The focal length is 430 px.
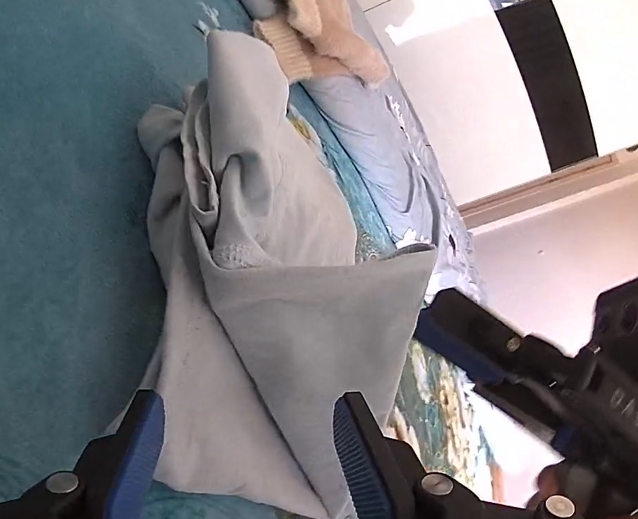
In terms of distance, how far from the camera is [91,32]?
0.653 ft

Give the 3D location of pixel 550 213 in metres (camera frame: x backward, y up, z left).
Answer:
(-3.092, 0.379, -1.863)

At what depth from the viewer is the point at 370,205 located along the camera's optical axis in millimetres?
576

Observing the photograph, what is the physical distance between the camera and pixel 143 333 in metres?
0.17

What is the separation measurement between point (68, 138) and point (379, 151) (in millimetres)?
461

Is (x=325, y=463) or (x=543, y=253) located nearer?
(x=325, y=463)

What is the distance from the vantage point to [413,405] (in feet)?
1.57

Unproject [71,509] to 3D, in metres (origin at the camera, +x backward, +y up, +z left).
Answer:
(-0.060, -0.046, 0.044)

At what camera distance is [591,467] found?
0.16 meters

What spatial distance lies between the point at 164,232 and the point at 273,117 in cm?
7.3

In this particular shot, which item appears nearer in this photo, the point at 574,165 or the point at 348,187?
the point at 348,187

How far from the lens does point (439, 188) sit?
123.5cm

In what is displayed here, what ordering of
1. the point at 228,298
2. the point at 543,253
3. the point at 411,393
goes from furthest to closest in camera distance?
the point at 543,253, the point at 411,393, the point at 228,298

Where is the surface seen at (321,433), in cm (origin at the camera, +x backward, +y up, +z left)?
(-19.5, -8.2, -0.3)

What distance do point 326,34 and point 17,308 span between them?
0.44 m

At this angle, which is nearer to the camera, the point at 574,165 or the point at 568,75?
the point at 568,75

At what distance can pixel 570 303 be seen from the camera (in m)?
2.61

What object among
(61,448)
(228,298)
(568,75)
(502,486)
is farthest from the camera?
(568,75)

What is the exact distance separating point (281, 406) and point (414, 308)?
0.07 m

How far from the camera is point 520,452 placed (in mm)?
964

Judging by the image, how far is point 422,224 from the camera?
674mm

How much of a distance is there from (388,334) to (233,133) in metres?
0.11

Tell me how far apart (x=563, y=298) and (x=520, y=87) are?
1.60 metres
